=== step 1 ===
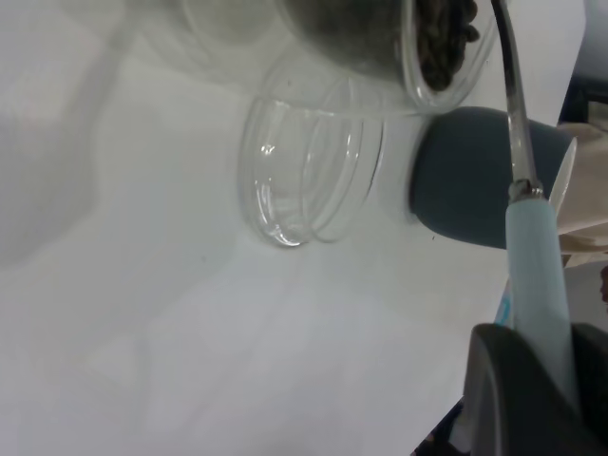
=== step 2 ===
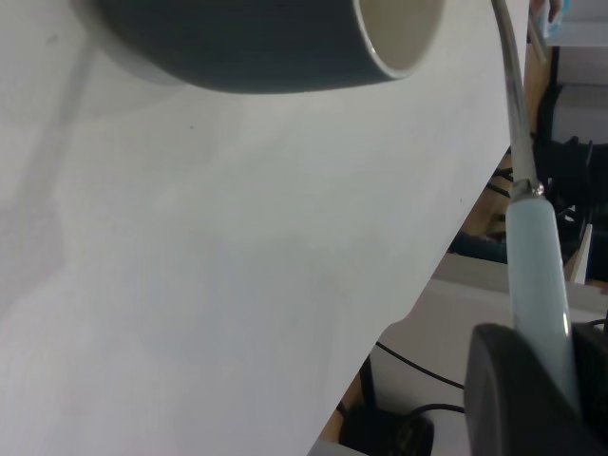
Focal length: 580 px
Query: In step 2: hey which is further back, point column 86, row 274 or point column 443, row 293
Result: point column 443, row 293
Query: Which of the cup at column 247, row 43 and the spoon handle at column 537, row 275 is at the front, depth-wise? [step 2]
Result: the spoon handle
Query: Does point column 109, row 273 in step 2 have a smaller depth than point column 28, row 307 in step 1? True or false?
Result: false
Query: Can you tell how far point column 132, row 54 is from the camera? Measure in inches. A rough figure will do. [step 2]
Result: ~8in
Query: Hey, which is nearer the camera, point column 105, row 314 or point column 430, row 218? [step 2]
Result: point column 105, row 314
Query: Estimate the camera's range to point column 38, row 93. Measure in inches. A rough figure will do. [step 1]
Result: ~6in
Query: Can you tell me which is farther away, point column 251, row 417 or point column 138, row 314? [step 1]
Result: point column 251, row 417
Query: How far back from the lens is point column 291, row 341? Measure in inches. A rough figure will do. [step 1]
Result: ~12in
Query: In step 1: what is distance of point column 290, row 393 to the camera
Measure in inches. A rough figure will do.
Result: ~13in
